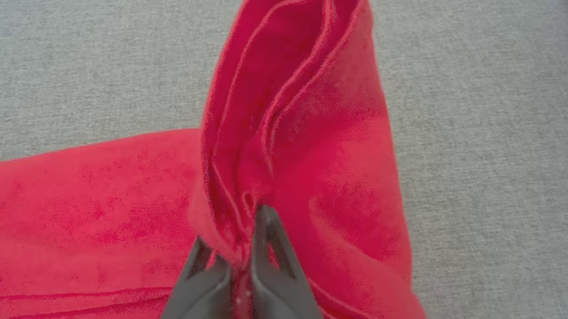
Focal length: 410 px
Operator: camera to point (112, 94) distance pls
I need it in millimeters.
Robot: That's 197 millimeters.
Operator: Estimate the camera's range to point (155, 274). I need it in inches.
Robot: Maybe 5.7 inches.
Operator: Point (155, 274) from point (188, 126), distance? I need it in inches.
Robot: Close to 2.8 inches.
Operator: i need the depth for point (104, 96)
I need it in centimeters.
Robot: Looks like 19.7 centimeters.
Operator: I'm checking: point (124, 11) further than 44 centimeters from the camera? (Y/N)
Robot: N
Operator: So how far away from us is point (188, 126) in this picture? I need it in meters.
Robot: I'd say 0.186 meters.
